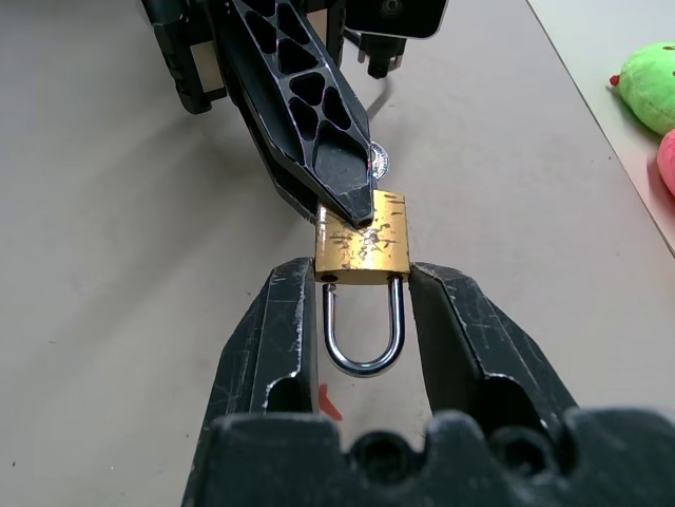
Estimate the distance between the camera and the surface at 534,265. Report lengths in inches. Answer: around 9.0 in
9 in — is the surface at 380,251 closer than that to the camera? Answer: yep
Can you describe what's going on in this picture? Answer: Black robot grippers come together over a plain, pale grey surface, with a scuffed gold-coloured lock between them. One gripper reaches in from the top, while the jaws of another come up from the bottom on either side of it. At the right edge, part of a green object and part of a pink one are visible on a whiter surface.
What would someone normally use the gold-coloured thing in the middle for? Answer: Locking things shut to keep them secure.
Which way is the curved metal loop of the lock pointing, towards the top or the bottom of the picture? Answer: It points towards the bottom of the picture.
